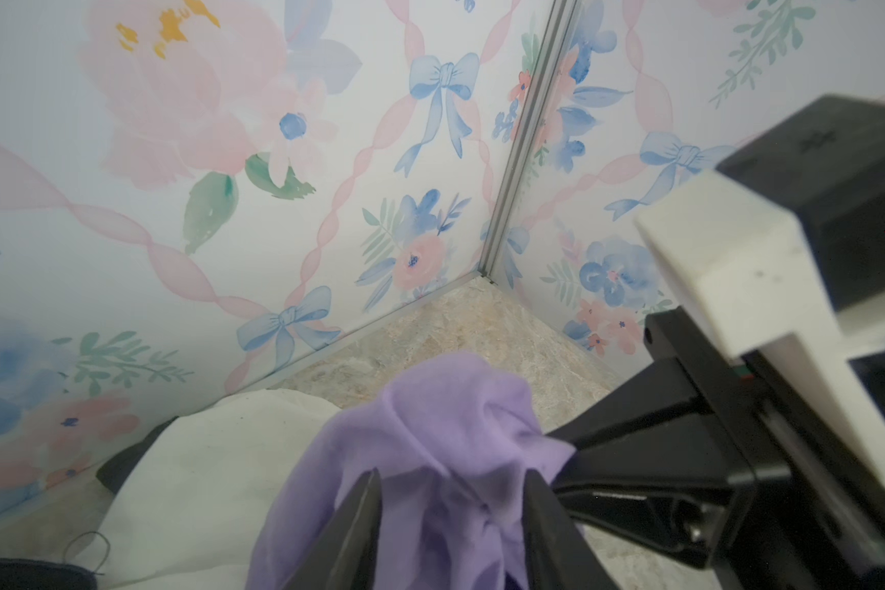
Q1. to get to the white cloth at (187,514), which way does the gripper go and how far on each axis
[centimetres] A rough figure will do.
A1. 23cm left, 22cm down and 13cm forward in the hand's frame.

